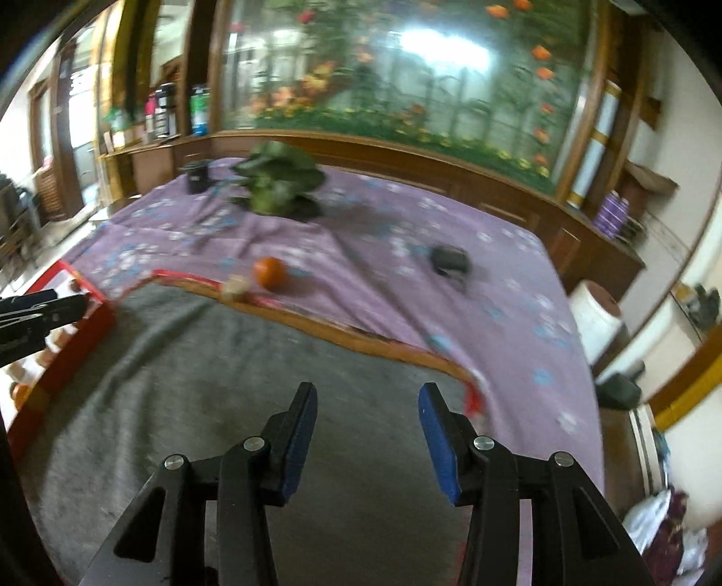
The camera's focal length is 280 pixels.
1. The spot at pixel (x=235, y=431) is how far from the camera? (Unit: centimeters)
~17.4 centimeters.
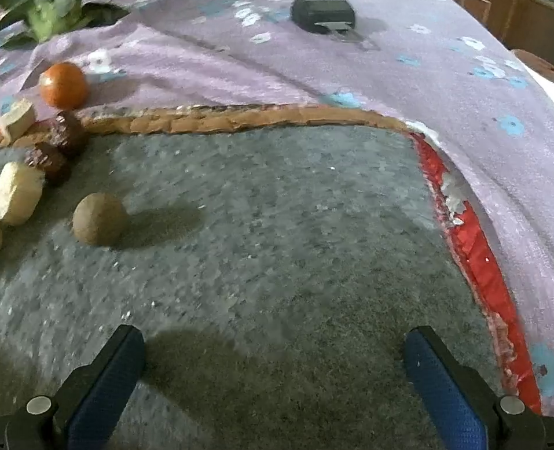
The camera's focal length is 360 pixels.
2. The spot at pixel (x=421, y=208) is how far from the camera? (Unit: centimeters)
~14.6 centimeters.
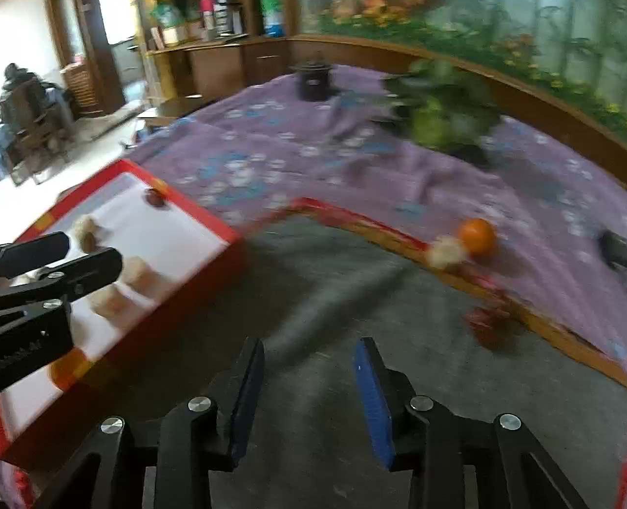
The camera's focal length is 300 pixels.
3. The spot at pixel (x=220, y=58) is how far from the camera? (Unit: centimeters)
~126.7 centimeters.
